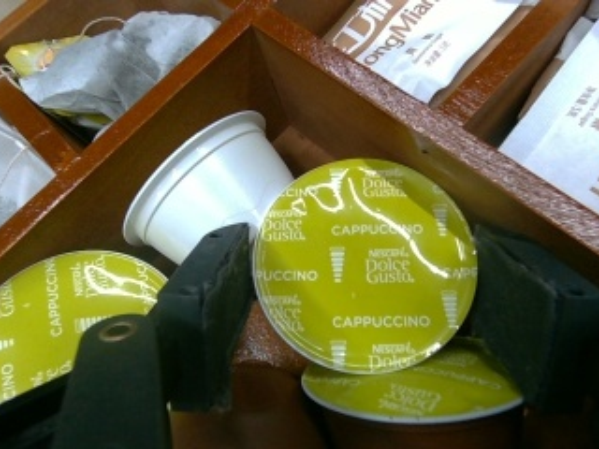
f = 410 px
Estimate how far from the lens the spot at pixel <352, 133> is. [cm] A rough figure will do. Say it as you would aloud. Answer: twelve centimetres
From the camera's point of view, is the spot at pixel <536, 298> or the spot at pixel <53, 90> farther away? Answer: the spot at pixel <53, 90>
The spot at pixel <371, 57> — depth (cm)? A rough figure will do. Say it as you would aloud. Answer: twelve centimetres
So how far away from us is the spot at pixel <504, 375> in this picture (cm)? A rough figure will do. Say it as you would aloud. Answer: seven centimetres
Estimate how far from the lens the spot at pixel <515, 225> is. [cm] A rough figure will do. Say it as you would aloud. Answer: eight centimetres
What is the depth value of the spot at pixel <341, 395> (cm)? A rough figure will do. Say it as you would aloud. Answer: seven centimetres
